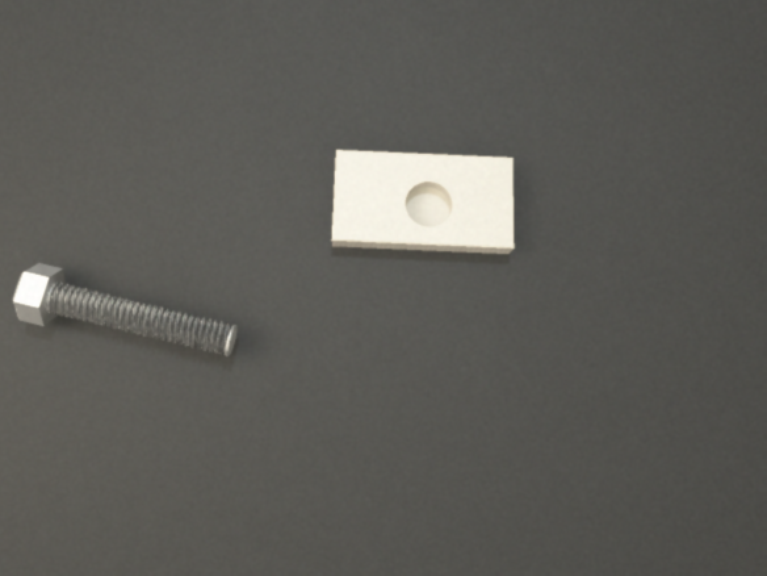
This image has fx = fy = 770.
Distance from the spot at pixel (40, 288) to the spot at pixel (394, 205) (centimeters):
13.0
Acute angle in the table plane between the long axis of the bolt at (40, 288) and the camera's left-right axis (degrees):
13
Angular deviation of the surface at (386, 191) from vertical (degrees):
90
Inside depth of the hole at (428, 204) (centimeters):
0.6
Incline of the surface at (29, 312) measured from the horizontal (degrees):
59
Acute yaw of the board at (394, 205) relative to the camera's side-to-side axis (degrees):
2
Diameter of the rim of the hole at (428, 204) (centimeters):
1.8
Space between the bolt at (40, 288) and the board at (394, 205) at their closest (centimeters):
4.6
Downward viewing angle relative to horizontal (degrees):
79
